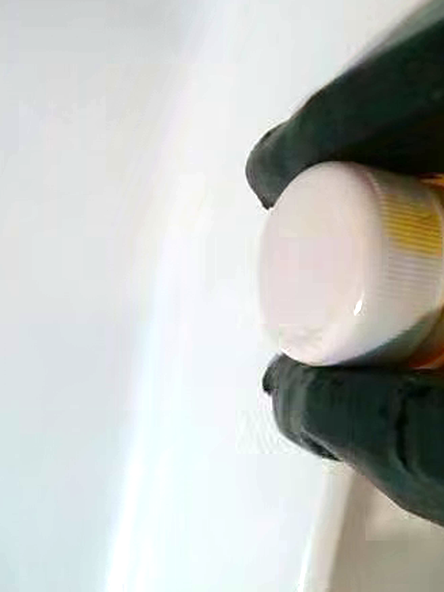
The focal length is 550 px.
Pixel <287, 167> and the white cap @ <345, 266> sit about 1.0 inches from each other.
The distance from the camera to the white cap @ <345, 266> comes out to 2.7 inches.
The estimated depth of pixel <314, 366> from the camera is 3.0 inches.
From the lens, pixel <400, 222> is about 2.6 inches away.
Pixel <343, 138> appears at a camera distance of 2.8 inches.
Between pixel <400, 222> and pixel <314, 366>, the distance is 0.9 inches.
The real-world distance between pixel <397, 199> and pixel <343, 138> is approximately 0.4 inches.
